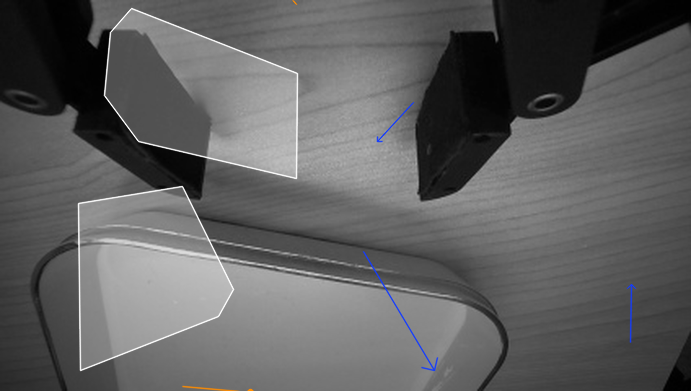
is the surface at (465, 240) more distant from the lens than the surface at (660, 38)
yep

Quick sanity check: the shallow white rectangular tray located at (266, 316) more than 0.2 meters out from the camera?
nope

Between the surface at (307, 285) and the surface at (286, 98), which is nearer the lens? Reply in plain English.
The surface at (286, 98), I think.

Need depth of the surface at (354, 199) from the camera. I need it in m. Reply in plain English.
The surface at (354, 199) sits about 0.120 meters away.

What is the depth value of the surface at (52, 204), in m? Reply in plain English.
Around 0.122 meters.

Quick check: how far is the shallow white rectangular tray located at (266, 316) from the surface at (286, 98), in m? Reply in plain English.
Approximately 0.088 meters.

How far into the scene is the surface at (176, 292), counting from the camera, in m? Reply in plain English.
Roughly 0.136 meters from the viewpoint.

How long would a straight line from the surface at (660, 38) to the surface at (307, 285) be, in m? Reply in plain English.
About 0.131 meters apart.

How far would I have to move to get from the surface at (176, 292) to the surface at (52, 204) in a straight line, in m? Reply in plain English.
~0.052 meters

